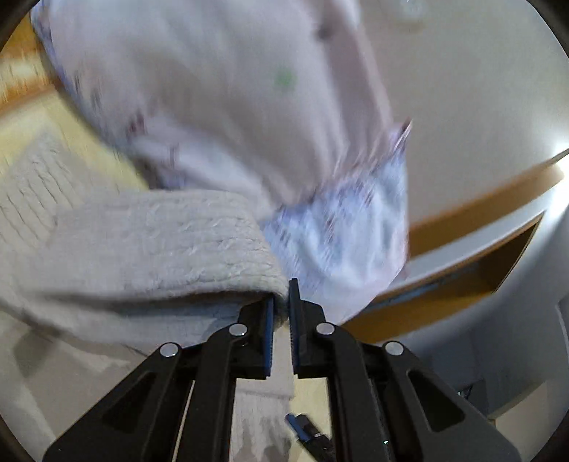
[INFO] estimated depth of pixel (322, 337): 7.2 cm
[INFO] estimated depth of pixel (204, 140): 21.7 cm
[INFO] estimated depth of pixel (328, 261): 38.9 cm
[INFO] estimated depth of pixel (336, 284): 41.6 cm
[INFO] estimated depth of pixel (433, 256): 70.8 cm
